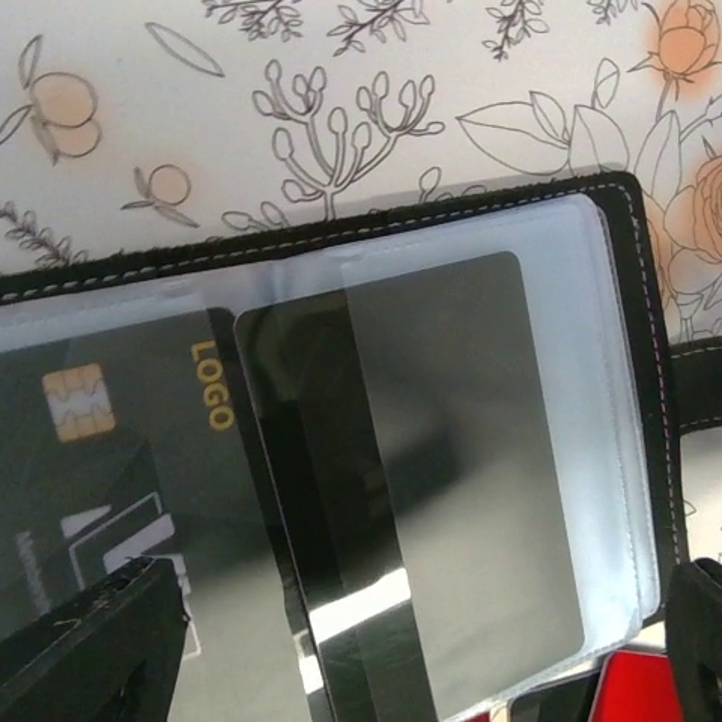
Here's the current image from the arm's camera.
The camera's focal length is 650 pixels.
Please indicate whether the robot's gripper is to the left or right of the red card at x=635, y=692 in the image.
left
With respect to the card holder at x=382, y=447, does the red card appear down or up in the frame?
down
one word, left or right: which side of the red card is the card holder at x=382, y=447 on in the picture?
left
